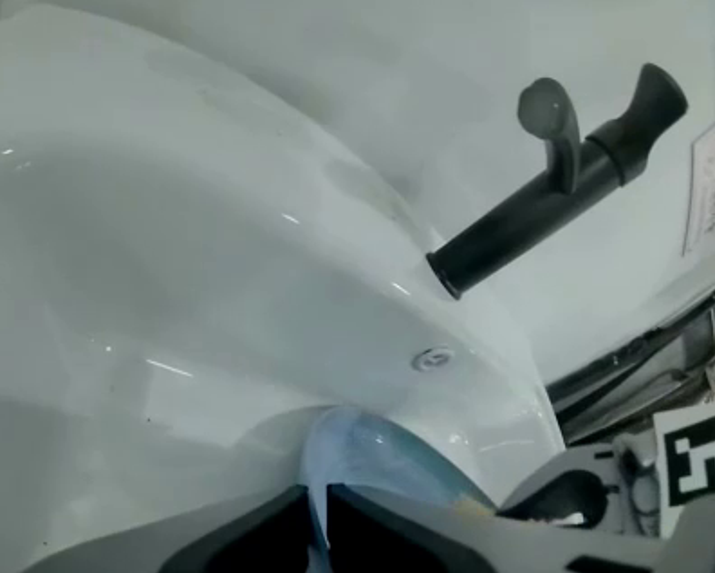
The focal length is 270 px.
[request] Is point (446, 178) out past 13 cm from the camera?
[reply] Yes.
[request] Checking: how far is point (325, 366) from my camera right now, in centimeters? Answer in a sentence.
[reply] Point (325, 366) has a depth from the camera of 17.7 cm.
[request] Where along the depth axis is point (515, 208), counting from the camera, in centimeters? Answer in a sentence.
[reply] The estimated depth of point (515, 208) from the camera is 19.1 cm.
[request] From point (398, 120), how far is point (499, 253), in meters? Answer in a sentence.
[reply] The distance of point (398, 120) from point (499, 253) is about 0.125 m.
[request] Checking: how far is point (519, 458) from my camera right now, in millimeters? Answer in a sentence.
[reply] In camera coordinates, point (519, 458) has a depth of 317 mm.
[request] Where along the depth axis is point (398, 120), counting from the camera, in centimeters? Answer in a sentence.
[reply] The distance between the lens and point (398, 120) is 20.9 cm.
